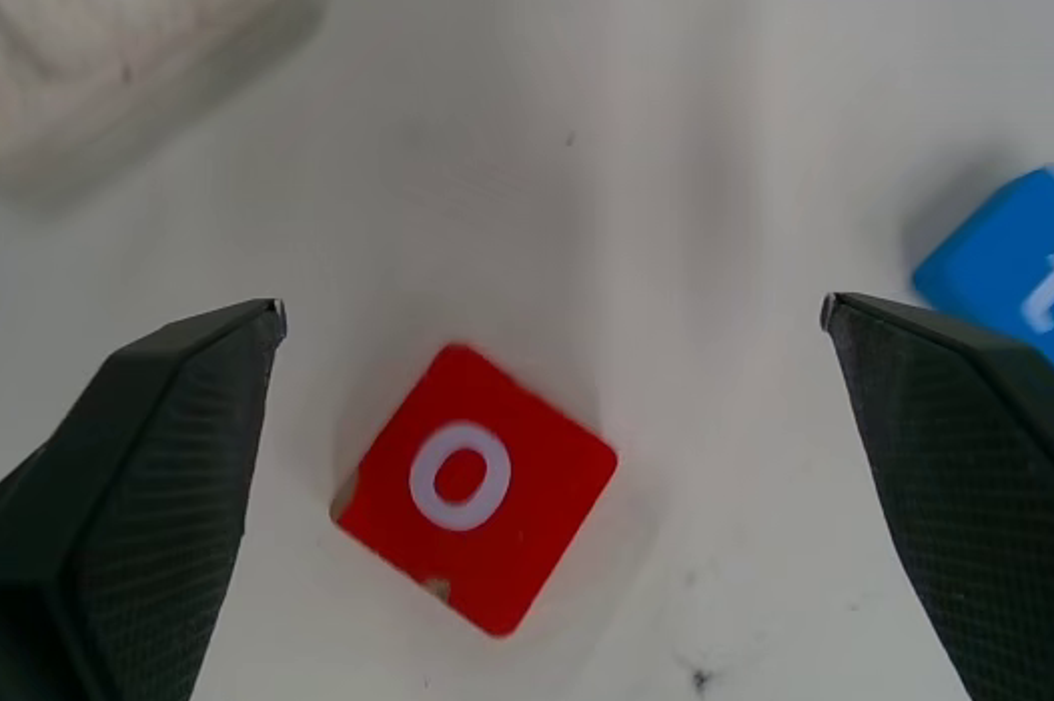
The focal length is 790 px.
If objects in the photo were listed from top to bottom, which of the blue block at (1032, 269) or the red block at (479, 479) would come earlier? The blue block.
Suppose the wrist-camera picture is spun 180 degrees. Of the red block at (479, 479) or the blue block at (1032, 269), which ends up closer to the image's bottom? The blue block.
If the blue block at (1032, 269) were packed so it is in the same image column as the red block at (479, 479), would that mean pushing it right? No.
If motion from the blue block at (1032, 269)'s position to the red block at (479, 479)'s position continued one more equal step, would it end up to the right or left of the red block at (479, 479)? Left.
